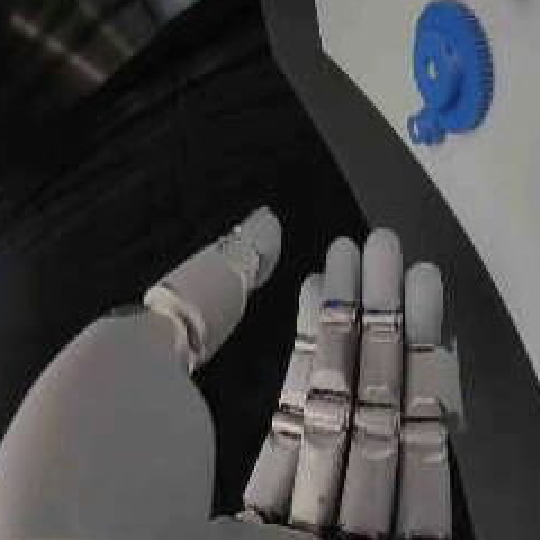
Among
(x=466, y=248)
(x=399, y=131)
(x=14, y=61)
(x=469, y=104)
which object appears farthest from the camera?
(x=14, y=61)

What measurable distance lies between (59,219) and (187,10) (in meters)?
0.847

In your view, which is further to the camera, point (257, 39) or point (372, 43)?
point (257, 39)

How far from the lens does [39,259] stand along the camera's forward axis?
1039 millimetres

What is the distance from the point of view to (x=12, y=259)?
3.663 ft

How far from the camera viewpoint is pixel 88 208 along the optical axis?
1.064 m

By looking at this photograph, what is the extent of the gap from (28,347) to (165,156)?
2.492ft

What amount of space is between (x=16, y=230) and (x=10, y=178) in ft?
0.718

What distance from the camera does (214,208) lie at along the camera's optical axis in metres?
0.883

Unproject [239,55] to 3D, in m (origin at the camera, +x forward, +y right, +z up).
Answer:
(1.141, -0.100, 0.698)

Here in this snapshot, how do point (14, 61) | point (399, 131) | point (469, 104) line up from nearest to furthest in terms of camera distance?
point (469, 104) < point (399, 131) < point (14, 61)

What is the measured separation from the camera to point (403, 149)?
26.1cm

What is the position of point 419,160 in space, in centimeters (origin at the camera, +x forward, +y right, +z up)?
(23.1, 12.0, 7.3)

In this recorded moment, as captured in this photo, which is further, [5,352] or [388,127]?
[5,352]

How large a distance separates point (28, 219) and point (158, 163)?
79.3cm

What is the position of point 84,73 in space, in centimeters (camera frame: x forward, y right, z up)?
(100.6, -70.0, 67.1)

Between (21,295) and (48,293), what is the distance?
0.205 m

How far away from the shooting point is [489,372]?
194 millimetres

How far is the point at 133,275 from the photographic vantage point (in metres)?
0.856

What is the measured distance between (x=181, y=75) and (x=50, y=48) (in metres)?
0.524

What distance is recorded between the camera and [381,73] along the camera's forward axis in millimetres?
247

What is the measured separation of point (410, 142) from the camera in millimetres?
239

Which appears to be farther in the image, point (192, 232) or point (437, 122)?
point (192, 232)
